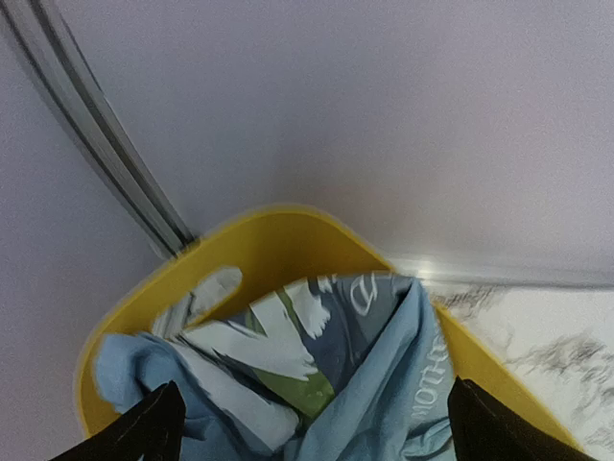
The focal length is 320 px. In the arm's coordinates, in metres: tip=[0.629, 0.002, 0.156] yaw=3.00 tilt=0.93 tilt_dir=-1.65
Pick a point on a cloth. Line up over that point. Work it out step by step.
Cloth: at (385, 367)
Where the gripper would land: (329, 403)
Gap right in the picture ≈ 0.028 m
Gap up in the picture ≈ 0.016 m
Picture right, in the arm's axes = (cos(yaw), sin(yaw)) = (cos(3.00), sin(3.00)) = (-0.990, 0.141)
Picture up, in the arm's axes = (-sin(yaw), cos(yaw)) = (-0.141, -0.990)
Move = gap right * picture right + gap up * picture up = 0.028 * (-0.990, 0.141) + 0.016 * (-0.141, -0.990) = (-0.030, -0.012) m
Target = tip + move = (0.629, 0.002) + (-0.030, -0.012) = (0.599, -0.010) m
Distance to move = sqrt((-0.030)^2 + (-0.012)^2) = 0.032 m
Lined up before moving (within 0.02 m)? 0.032 >= 0.02, so no
